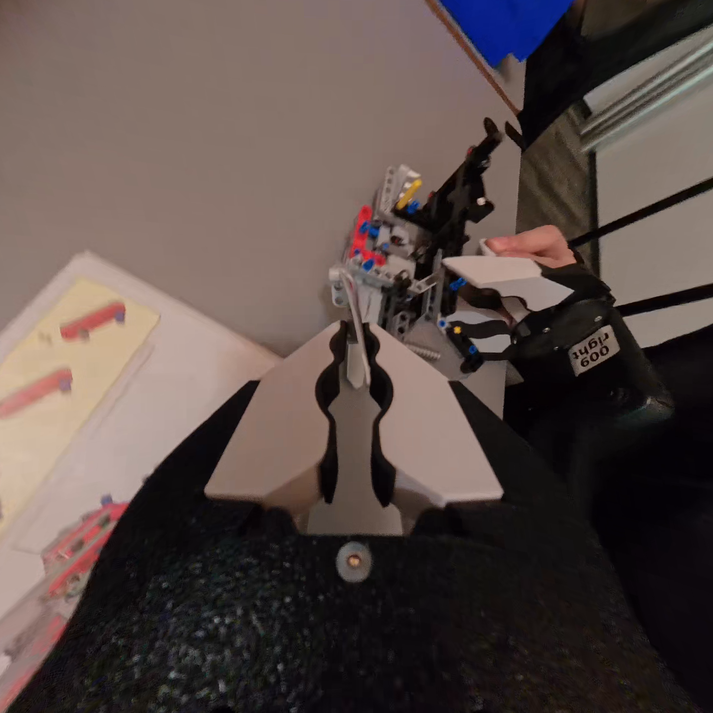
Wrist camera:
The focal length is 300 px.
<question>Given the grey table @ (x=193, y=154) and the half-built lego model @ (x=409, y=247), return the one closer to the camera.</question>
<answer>The grey table is nearer.</answer>
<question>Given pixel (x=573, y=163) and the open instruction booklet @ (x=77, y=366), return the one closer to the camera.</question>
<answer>The open instruction booklet @ (x=77, y=366) is nearer.</answer>
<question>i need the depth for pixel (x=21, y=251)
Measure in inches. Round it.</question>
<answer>Looks like 5 inches.</answer>
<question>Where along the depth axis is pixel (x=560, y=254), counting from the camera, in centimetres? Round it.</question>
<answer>I'd estimate 24 centimetres.</answer>
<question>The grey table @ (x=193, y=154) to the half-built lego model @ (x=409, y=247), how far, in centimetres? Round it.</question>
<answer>Best guess: 15 centimetres.</answer>
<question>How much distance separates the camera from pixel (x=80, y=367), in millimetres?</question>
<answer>I'd say 133 millimetres.</answer>
